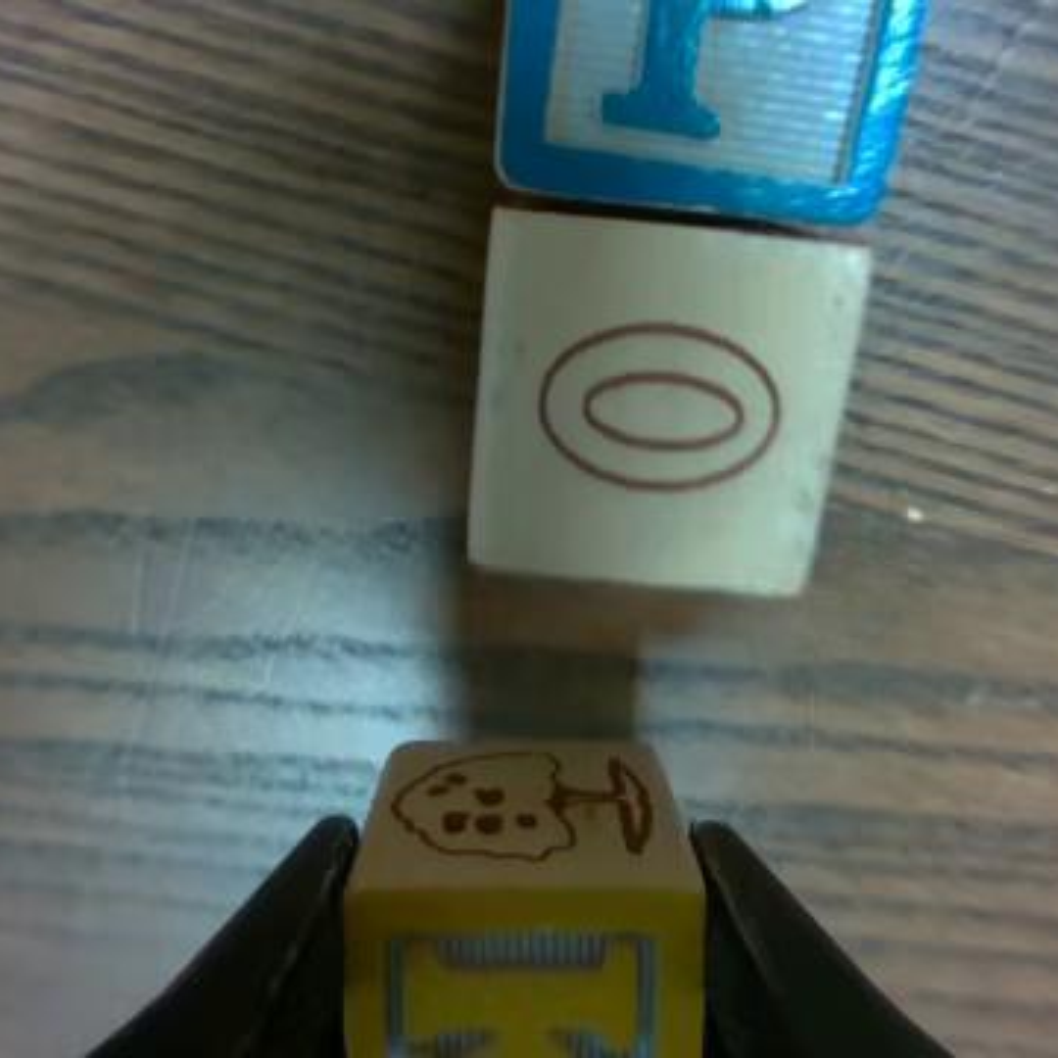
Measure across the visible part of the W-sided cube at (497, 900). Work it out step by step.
True size ≈ 3.0 cm
Opposite edges: (345, 900), (703, 900)
Size in the image = 703 - 345 = 358 px
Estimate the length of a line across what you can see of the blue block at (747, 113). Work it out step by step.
True size ≈ 3.0 cm
Opposite edges: (501, 113), (903, 113)
Size in the image = 903 - 501 = 402 px
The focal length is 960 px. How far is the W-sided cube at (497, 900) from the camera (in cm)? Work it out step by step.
Depth = focal length × true size / size in the image = 960 × 3.0 / 358 = 8.0 cm
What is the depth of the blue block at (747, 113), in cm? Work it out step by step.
Depth = focal length × true size / size in the image = 960 × 3.0 / 402 = 7.2 cm
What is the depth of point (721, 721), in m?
0.12
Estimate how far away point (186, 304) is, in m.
0.11
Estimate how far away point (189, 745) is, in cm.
12.8
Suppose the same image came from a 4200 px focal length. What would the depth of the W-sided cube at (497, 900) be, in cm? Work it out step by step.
Depth = focal length × true size / size in the image = 4200 × 3.0 / 358 = 35.2 cm
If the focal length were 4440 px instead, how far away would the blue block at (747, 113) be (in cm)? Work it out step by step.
Depth = focal length × true size / size in the image = 4440 × 3.0 / 402 = 33.1 cm
